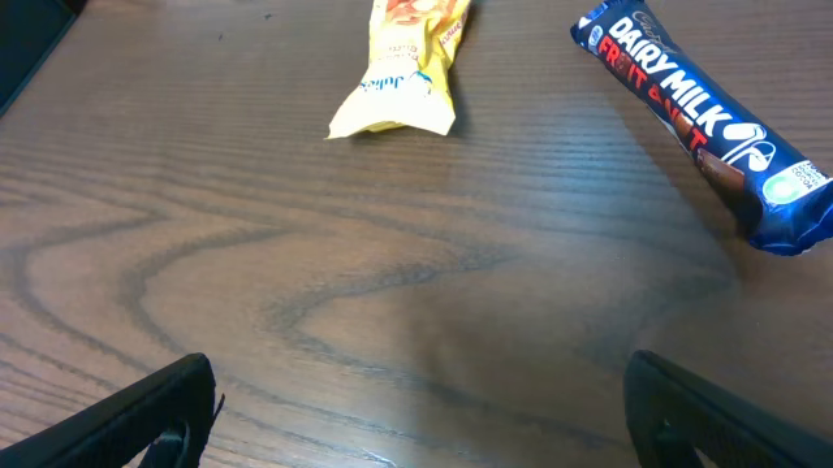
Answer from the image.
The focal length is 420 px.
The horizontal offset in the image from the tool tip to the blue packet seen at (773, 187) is 126 mm to the right.
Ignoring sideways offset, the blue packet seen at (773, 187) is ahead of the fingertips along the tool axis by 68 mm.
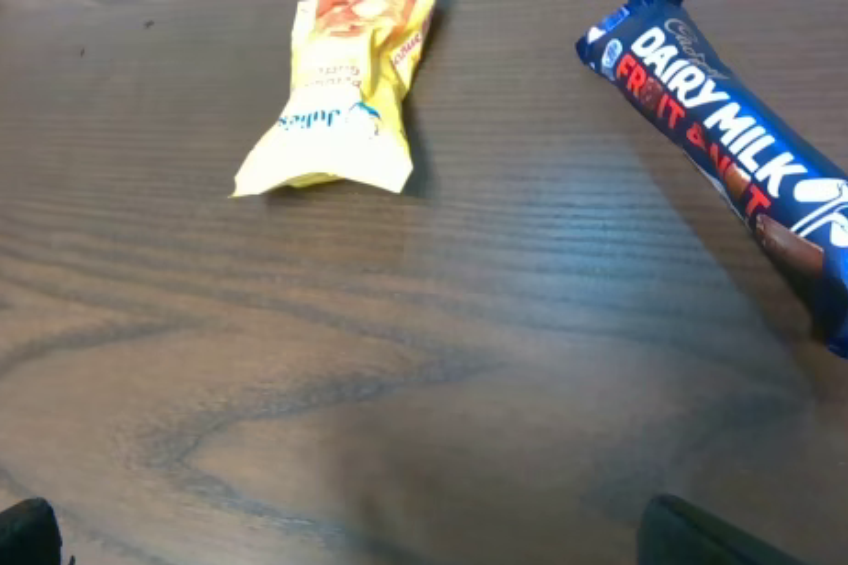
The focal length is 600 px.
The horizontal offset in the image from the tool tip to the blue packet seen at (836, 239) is 126 mm to the right.
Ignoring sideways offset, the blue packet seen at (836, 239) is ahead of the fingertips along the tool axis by 75 mm.
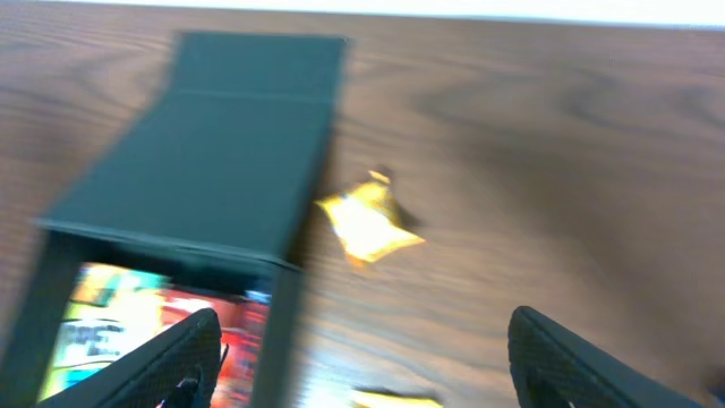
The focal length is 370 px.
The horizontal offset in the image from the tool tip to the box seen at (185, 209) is 136 mm to the left.
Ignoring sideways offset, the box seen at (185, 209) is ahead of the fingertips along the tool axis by 182 mm.
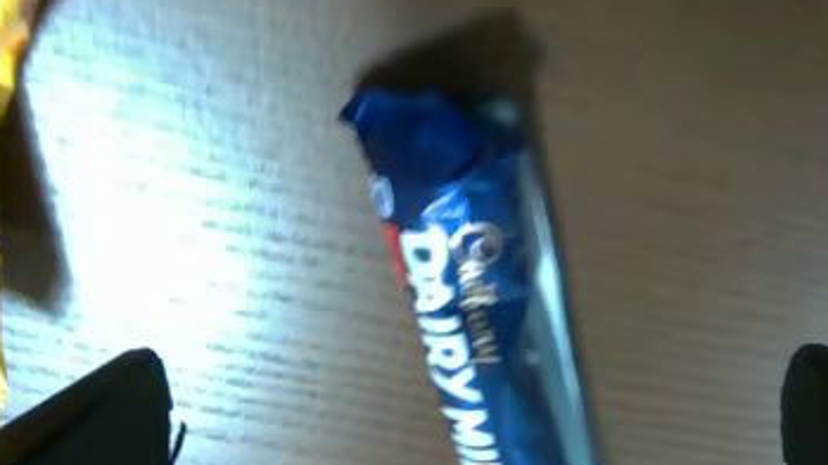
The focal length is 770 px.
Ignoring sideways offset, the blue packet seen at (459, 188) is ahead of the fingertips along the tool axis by 56 mm.
